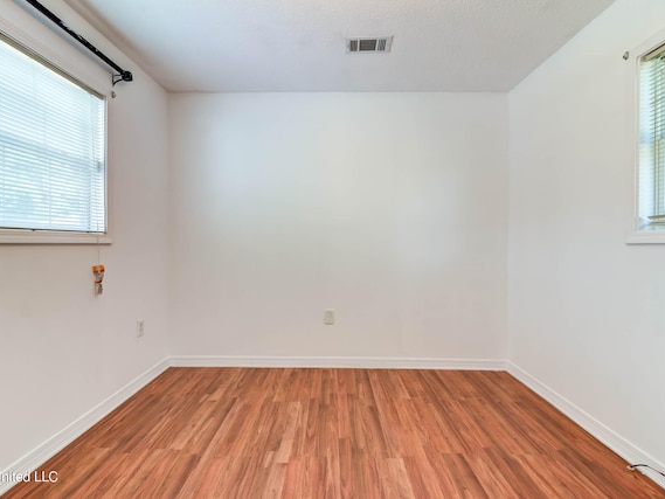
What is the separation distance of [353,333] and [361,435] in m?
1.06

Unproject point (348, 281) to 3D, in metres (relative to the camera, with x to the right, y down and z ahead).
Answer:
(0.15, 0.29, 2.75)

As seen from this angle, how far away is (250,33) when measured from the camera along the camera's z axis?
1934mm

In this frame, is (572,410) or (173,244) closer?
(572,410)

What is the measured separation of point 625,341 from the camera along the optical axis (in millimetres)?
1622

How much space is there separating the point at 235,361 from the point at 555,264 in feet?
8.98

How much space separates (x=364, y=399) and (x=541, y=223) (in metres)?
1.89

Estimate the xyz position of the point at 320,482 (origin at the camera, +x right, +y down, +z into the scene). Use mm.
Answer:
(-54, 1088, 1393)

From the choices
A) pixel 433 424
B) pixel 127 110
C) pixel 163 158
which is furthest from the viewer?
pixel 163 158

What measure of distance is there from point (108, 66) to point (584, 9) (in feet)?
9.81

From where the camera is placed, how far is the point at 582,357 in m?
1.90

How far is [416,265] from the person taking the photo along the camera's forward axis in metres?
2.73

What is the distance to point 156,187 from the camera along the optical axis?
254 centimetres

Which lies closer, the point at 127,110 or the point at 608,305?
the point at 608,305

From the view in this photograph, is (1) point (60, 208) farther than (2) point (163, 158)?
No

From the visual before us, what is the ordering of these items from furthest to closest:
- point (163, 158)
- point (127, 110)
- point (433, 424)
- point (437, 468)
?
point (163, 158) > point (127, 110) > point (433, 424) > point (437, 468)

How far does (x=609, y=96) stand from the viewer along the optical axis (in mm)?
1716

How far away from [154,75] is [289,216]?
158 centimetres

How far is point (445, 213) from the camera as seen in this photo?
272cm

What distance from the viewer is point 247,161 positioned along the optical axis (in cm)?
273

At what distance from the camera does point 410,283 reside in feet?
8.97

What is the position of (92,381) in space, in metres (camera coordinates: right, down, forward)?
(-1.50, 0.83, 1.87)

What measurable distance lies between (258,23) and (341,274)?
76.3 inches
